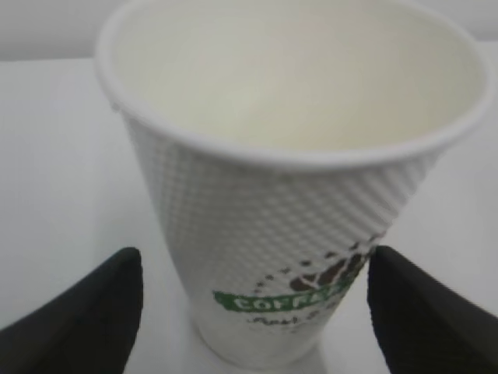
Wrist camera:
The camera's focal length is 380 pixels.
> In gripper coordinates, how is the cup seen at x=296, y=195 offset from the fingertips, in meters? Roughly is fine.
right: 0.01 meters, up: 0.05 meters, back: 0.04 meters
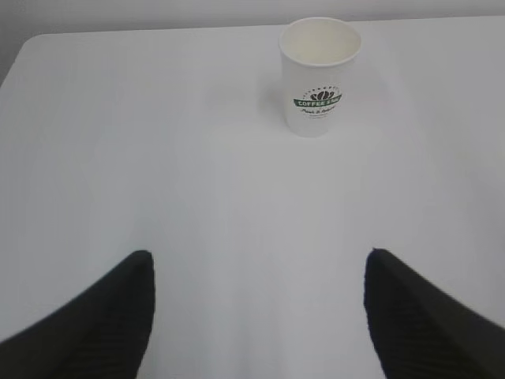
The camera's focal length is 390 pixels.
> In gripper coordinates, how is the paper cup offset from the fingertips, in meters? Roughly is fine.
right: 0.06 meters, up: 0.04 meters, forward: 0.27 meters
